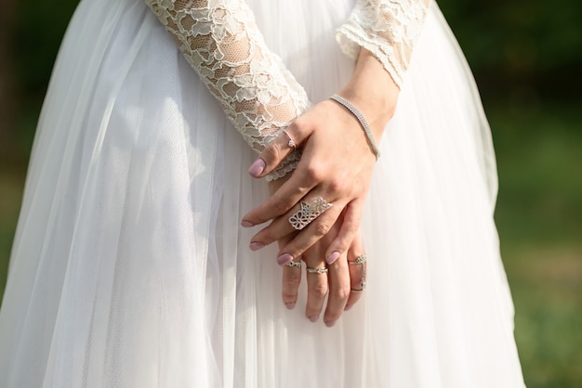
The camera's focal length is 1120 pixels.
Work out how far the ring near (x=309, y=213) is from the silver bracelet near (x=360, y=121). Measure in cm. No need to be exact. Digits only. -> 9
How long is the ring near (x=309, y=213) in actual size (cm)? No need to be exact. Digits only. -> 3
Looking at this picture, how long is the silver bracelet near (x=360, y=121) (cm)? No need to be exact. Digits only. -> 6
